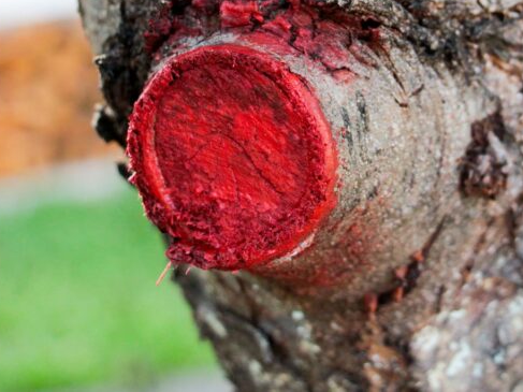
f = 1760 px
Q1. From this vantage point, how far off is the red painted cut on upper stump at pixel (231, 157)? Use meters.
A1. 0.394 meters

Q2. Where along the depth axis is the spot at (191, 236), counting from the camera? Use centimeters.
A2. 39.6 centimeters

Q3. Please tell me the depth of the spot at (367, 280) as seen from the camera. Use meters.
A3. 0.443 meters

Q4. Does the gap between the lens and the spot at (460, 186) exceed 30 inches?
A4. no

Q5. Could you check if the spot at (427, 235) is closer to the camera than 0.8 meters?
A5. yes

